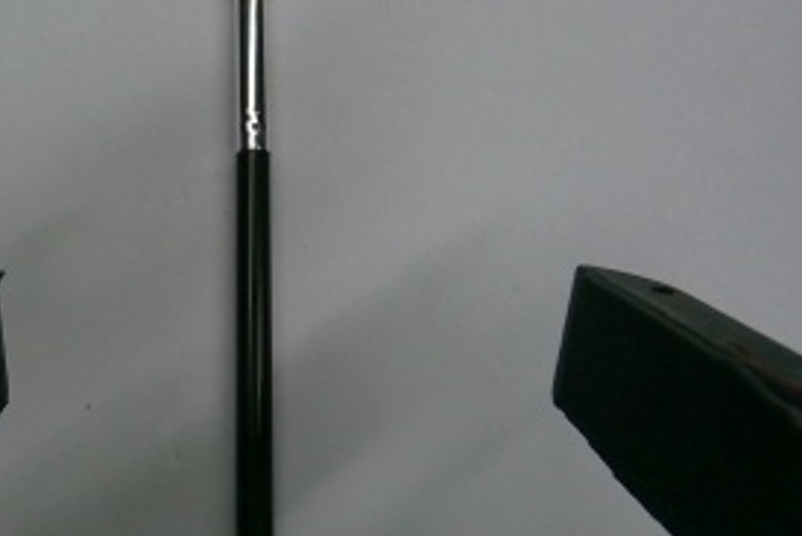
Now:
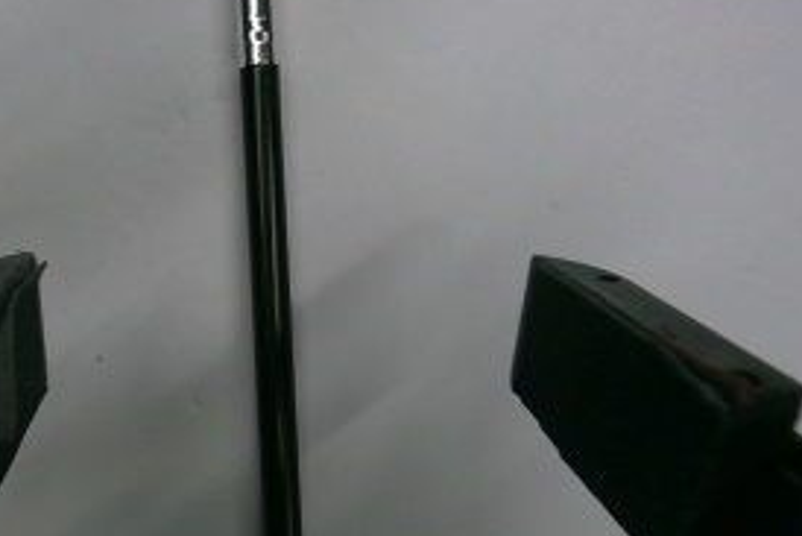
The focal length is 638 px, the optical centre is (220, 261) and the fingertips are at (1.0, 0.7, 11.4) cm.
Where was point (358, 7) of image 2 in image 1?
[341, 111]
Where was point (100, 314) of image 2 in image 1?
[92, 366]
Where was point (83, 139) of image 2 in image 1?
[92, 206]
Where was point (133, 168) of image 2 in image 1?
[134, 233]
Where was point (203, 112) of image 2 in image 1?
[201, 190]
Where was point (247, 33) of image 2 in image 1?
[244, 124]
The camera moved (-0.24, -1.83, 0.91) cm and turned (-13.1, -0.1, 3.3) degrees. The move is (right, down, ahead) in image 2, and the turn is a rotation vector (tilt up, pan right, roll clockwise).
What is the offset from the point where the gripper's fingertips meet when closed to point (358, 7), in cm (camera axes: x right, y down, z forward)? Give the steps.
Same point in image 1: (341, 111)
Lens distortion: small
With the camera's turn undone = (341, 111) rotated by (13.1, 0.1, -3.3) degrees = (339, -62)
Disparity in y = -62 − 7 = -69 px
Pixels from centre = -62 − 261 = -323 px
Depth = (focal length × move down − pixels from centre × move ahead) ÷ disparity = (638 × (-1.83) − (-323) × 0.91) ÷ (-69) = (-1167.54 − (-293.93)) ÷ (-69) = -873.61 ÷ (-69) = 12.7 cm
Right of the camera = (x − centre x) × depth ÷ focal length = (358 − 220) × 12.7 ÷ 638 = 2.7 cm
Down from the camera = (y − centre y) × depth ÷ focal length = (7 − 261) × 12.7 ÷ 638 = -5.1 cm
Offset = (right, down, depth) − fingertips = (2.7, -5.1, 12.7) − (1.0, 0.7, 11.4) = (1.7, -5.8, 1.3) cm
If I closed now, would that point be between the fingertips? no
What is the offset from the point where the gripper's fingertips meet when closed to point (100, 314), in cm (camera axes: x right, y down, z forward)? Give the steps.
Same point in image 1: (92, 366)
Lens distortion: small
With the camera's turn undone = (92, 366) rotated by (13.1, 0.1, -3.3) degrees = (97, 226)
Disparity in y = 226 − 314 = -88 px
Pixels from centre = 226 − 261 = -35 px
Depth = (focal length × move down − pixels from centre × move ahead) ÷ disparity = (638 × (-1.83) − (-35) × 0.91) ÷ (-88) = (-1167.54 − (-31.85)) ÷ (-88) = -1135.69 ÷ (-88) = 12.9 cm
Right of the camera = (x − centre x) × depth ÷ focal length = (100 − 220) × 12.9 ÷ 638 = -2.4 cm
Down from the camera = (y − centre y) × depth ÷ focal length = (314 − 261) × 12.9 ÷ 638 = 1.1 cm
Offset = (right, down, depth) − fingertips = (-2.4, 1.1, 12.9) − (1.0, 0.7, 11.4) = (-3.4, 0.4, 1.5) cm
If I closed now, would that point be between the fingertips? maybe
